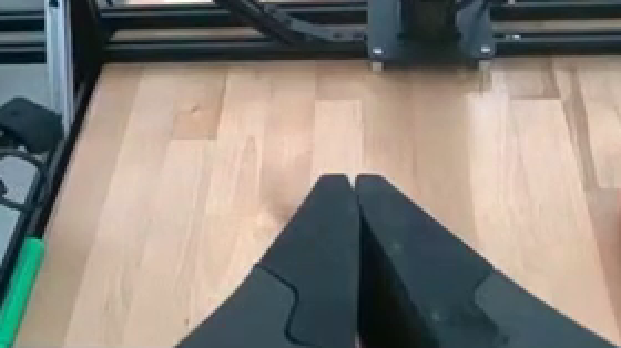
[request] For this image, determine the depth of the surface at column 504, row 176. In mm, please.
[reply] 641 mm.
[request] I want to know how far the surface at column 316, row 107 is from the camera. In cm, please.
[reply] 70.3 cm.
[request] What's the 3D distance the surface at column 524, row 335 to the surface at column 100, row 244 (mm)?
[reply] 592 mm.
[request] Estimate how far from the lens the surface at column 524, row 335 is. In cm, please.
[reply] 6.4 cm.
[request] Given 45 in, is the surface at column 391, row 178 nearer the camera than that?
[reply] Yes.
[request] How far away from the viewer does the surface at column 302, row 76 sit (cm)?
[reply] 73.0 cm.
